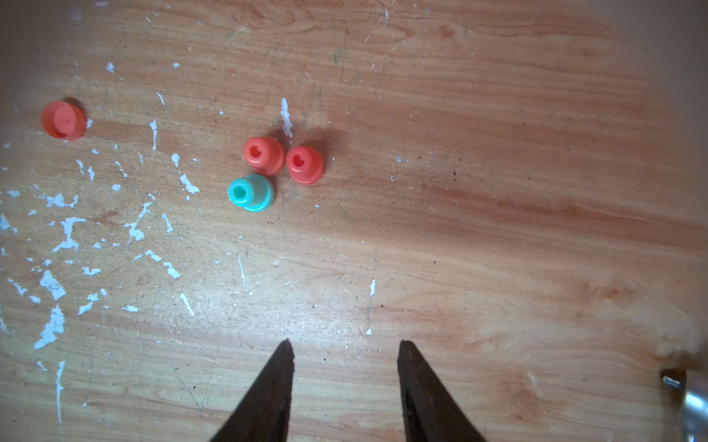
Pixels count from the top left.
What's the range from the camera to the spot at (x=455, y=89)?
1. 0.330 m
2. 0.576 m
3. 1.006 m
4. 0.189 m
4.
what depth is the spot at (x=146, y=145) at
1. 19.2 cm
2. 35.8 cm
1.
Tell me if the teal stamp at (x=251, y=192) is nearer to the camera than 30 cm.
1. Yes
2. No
1.
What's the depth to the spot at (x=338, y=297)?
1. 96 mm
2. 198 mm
2.
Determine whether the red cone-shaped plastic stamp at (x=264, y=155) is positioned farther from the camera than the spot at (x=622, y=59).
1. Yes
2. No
2.
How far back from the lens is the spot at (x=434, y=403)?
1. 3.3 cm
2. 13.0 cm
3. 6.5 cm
3.
